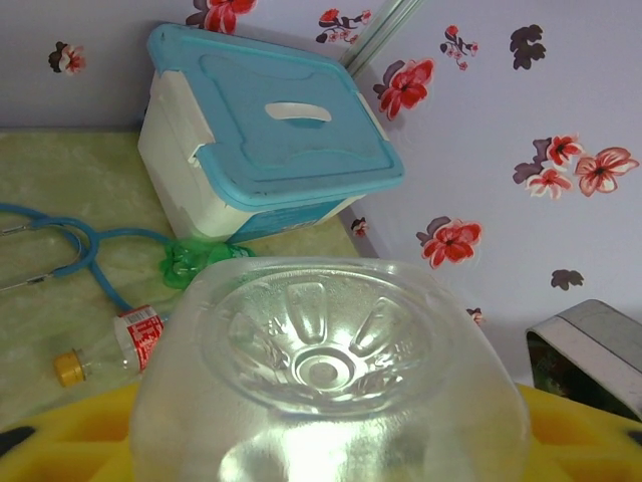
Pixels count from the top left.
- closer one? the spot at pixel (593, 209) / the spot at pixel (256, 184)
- The spot at pixel (256, 184)
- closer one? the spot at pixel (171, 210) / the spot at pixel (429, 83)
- The spot at pixel (171, 210)
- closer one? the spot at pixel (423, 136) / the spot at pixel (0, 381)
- The spot at pixel (0, 381)
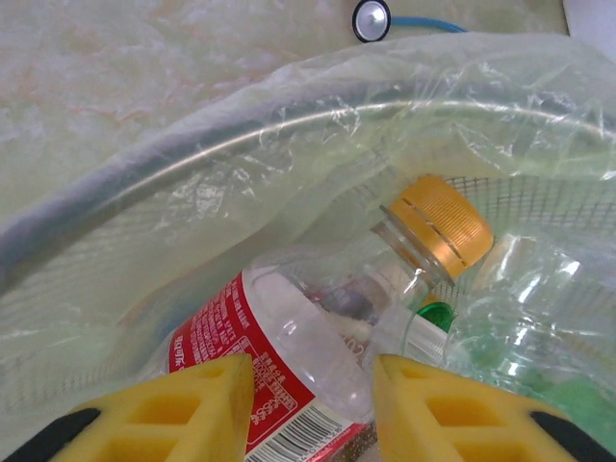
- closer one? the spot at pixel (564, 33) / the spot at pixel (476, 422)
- The spot at pixel (476, 422)
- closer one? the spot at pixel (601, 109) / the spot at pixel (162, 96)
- The spot at pixel (601, 109)
